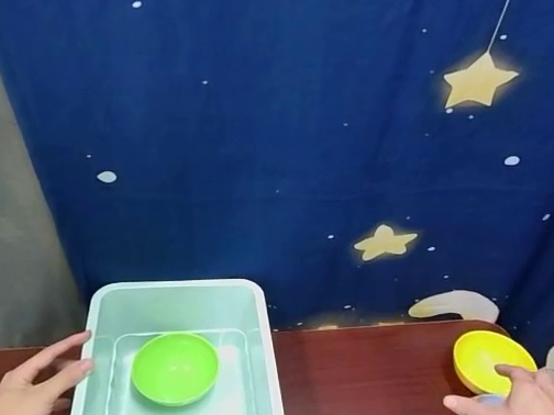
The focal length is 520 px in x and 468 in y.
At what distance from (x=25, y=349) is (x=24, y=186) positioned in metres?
0.33

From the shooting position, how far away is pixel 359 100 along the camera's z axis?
50.0 centimetres

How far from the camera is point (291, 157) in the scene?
53.4cm

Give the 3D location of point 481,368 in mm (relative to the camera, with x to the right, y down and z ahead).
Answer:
(280, 245, 707)

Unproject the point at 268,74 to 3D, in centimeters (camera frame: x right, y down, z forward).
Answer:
(-0.7, -13.1, 46.6)

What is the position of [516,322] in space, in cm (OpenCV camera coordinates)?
(37.5, 20.0, 81.4)

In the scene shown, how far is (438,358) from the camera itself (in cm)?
78.7

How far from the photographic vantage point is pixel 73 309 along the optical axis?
0.67 m

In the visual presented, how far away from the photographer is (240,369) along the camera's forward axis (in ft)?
2.31

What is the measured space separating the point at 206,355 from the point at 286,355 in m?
0.14

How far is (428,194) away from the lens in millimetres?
610

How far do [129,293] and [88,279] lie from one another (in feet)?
0.18

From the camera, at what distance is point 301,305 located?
2.403 ft

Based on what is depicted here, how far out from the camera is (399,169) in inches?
22.51

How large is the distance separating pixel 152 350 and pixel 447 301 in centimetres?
44.6

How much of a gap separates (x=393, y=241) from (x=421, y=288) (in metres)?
0.14

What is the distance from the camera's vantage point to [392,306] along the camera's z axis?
2.533 ft
